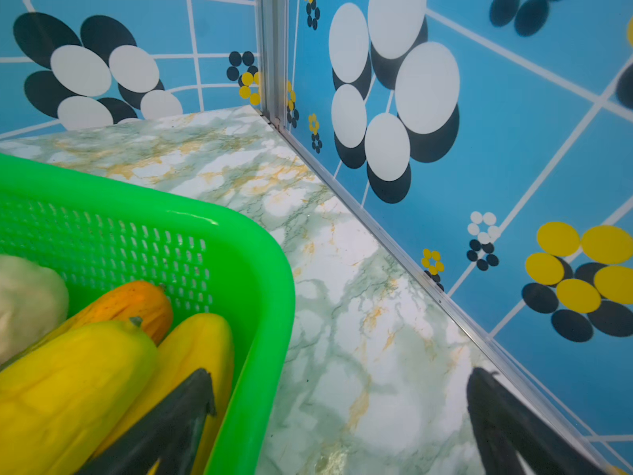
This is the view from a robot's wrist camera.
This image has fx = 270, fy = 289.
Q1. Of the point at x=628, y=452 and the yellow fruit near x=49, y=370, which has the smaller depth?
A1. The yellow fruit near x=49, y=370.

